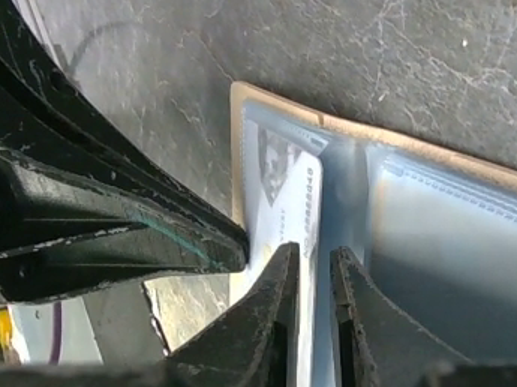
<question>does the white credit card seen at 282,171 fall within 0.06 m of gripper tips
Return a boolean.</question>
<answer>True</answer>
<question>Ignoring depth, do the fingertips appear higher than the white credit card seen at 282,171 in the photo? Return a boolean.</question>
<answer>False</answer>
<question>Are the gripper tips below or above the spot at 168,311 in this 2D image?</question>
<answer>Above</answer>
